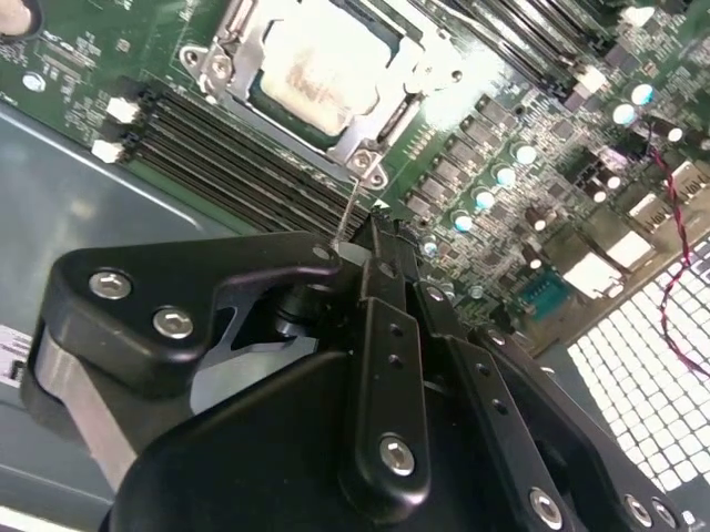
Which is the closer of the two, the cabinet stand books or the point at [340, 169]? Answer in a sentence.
The camera can't see the cabinet stand books from here.
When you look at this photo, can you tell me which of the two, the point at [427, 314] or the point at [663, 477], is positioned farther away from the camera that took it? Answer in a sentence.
Between the point at [427, 314] and the point at [663, 477], the greater distance from the camera belongs to the point at [663, 477].
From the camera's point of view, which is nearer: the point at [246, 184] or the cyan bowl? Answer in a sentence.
This image doesn't seem to have a cyan bowl in it.
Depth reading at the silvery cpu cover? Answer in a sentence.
The silvery cpu cover appears at a camera distance of 17.1cm.
